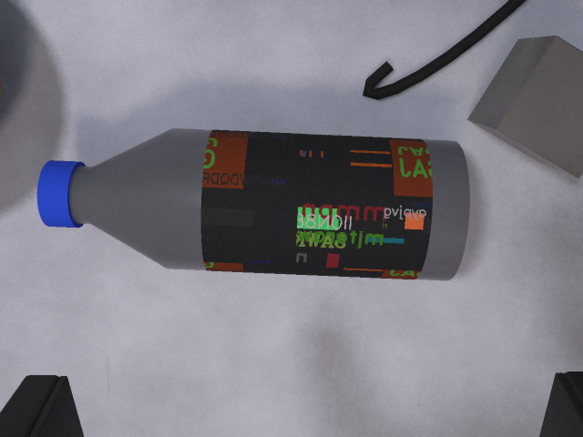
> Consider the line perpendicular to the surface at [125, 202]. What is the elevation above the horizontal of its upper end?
61°
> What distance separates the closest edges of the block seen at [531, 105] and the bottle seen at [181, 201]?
1.5 cm
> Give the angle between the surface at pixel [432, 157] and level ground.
57°
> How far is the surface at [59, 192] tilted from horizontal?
16°
